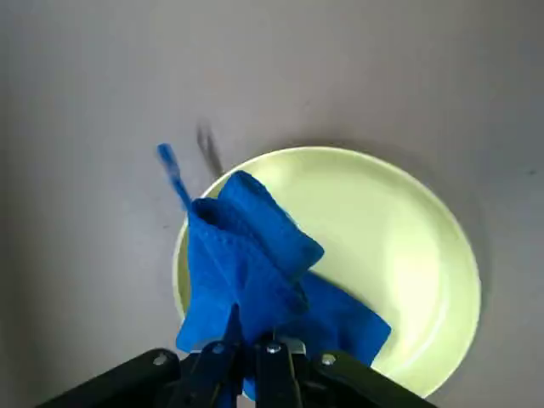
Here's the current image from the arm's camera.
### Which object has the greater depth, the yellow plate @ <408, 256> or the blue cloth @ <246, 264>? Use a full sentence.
When the yellow plate @ <408, 256> and the blue cloth @ <246, 264> are compared by camera distance, the farther is the yellow plate.

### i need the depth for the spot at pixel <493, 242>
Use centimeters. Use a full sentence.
The distance from the camera to the spot at pixel <493, 242> is 18.9 cm.

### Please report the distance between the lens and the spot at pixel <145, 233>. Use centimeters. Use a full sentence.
The range from the camera to the spot at pixel <145, 233> is 24.0 cm.

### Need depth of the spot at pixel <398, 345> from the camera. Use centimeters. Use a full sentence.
From the viewpoint of this photo, the spot at pixel <398, 345> is 21.0 cm away.

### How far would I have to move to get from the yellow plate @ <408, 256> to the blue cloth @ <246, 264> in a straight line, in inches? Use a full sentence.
The yellow plate @ <408, 256> and the blue cloth @ <246, 264> sit about 4.7 in from each other.

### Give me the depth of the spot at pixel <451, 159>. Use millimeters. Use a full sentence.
Relative to the camera, the spot at pixel <451, 159> sits at a depth of 183 mm.

